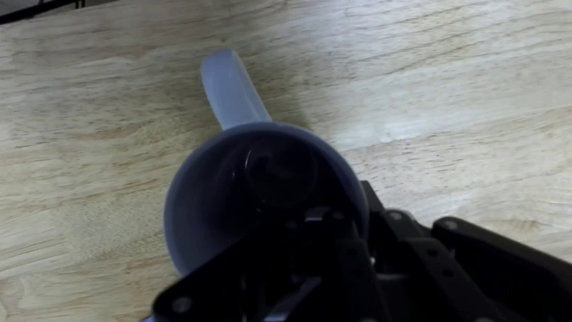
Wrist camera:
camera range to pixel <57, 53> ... 9.8 in.
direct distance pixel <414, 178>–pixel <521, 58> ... 4.7 in.
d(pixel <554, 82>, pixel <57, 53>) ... 14.7 in.
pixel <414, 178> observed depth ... 10.5 in.
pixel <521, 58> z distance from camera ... 9.8 in.
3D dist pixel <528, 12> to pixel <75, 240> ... 15.4 in.
